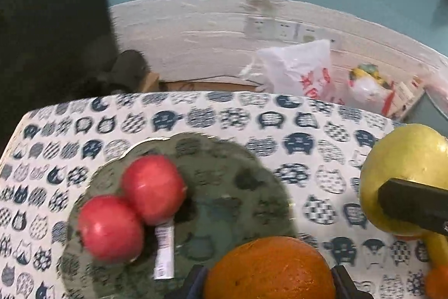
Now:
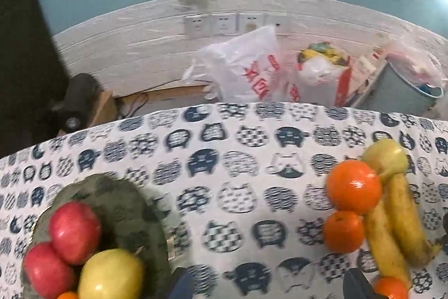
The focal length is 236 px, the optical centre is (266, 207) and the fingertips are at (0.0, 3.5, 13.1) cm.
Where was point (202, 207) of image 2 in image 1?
[302, 182]
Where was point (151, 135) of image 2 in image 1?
[242, 110]
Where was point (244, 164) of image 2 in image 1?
[334, 153]
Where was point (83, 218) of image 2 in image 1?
[172, 173]
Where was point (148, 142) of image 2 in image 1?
[239, 116]
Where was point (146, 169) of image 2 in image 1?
[236, 141]
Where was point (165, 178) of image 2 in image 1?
[259, 151]
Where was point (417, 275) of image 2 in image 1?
out of view
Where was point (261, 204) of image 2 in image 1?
[348, 189]
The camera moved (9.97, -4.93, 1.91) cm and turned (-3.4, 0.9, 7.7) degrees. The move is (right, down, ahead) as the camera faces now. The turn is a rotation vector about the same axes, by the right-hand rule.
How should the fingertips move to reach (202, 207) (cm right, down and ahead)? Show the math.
Match in image 1: (302, 182)
Lens distortion: small
Corrected for the turn = (302, 182) rotated by (3.4, -0.9, -7.7) degrees = (294, 163)
Disparity in x = 294 - 202 = 92 px
Pixels from centre = 294 - 266 = 28 px
Depth = (focal length * move right - pixels from centre * move ahead) / disparity = (236 * 9.97 - 28 * 1.91) / 92 = (2352.92 - 53.48) / 92 = 2299.44 / 92 = 25.0 cm
Right of the camera ≈ -7.0 cm
Down from the camera ≈ 0.0 cm
From the fingertips = (right, down, depth) - fingertips = (-7.0, 0.0, 25.0) - (0.0, 3.5, 13.1) = (-7.0, -3.5, 11.9) cm
If I closed now, would that point be between the fingertips? no
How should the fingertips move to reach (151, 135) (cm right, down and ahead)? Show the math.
Match in image 1: (242, 110)
Lens distortion: too large to triangulate
Depth by eye ≈ 28.3 cm
Right of the camera ≈ -15.8 cm
Down from the camera ≈ -9.9 cm
From the fingertips = (right, down, depth) - fingertips = (-15.8, -9.9, 28.3) - (0.0, 3.5, 13.1) = (-15.8, -13.4, 15.2) cm
If I closed now, would that point be between the fingertips? no
